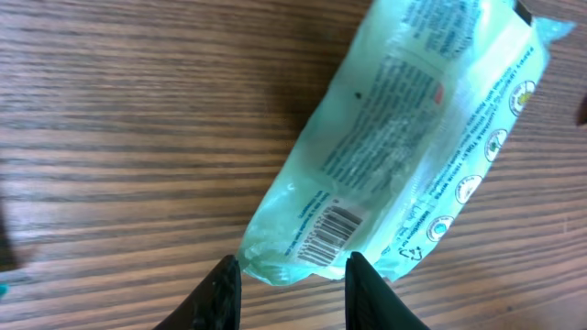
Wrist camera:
Tell me the end-effector-frame translation to the wipes pack located at (404,156).
1) 36 millimeters right, 33 millimeters down, 17 millimeters forward
2) 36 millimeters right, 33 millimeters up, 17 millimeters forward
3) 36 millimeters left, 33 millimeters up, 17 millimeters forward
4) 36 millimeters left, 33 millimeters down, 17 millimeters forward
Answer: 2
